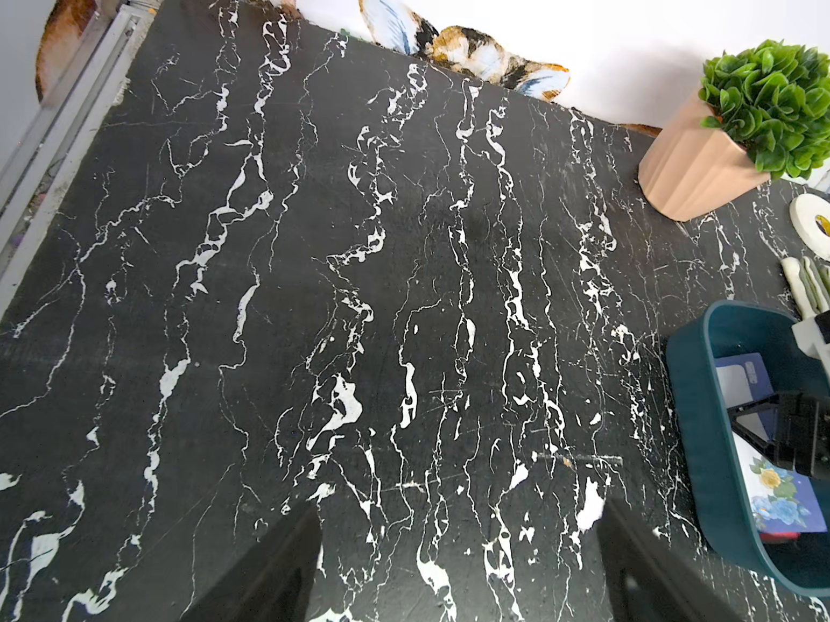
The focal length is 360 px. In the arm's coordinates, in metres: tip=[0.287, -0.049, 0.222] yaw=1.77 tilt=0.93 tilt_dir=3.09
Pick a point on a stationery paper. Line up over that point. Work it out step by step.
Stationery paper: pixel (779, 492)
Going straight down, the gripper lands at: (376, 498)
Offset right in the picture: about 0.401 m
Offset up in the picture: about 0.001 m
Picture right, in the arm's axes = (cos(yaw), sin(yaw)) = (cos(1.77), sin(1.77)) = (-0.198, 0.980)
Picture up, in the arm's axes = (-sin(yaw), cos(yaw)) = (-0.980, -0.198)
Move = offset right * picture right + offset up * picture up = 0.401 * (-0.198, 0.980) + 0.001 * (-0.980, -0.198) = (-0.080, 0.393) m
New position = tip + move = (0.287, -0.049) + (-0.080, 0.393) = (0.207, 0.344) m
Distance to move = sqrt((-0.080)^2 + 0.393^2) = 0.401 m
Lined up to begin with (within 0.02 m)? 0.401 >= 0.02, so no
